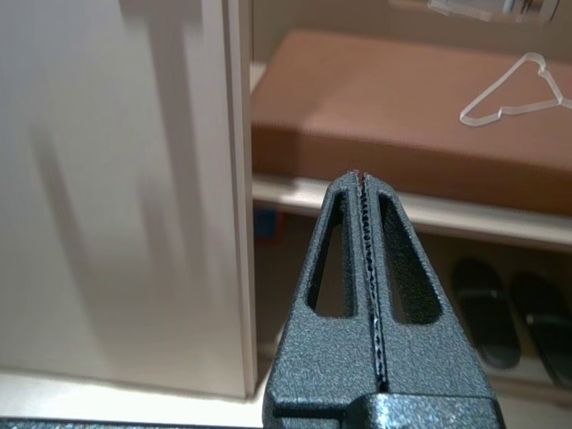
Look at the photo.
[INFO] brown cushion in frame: yes
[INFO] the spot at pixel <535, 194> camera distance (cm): 60.3
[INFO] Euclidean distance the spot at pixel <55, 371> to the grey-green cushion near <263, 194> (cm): not in this picture
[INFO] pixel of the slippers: <550, 333>
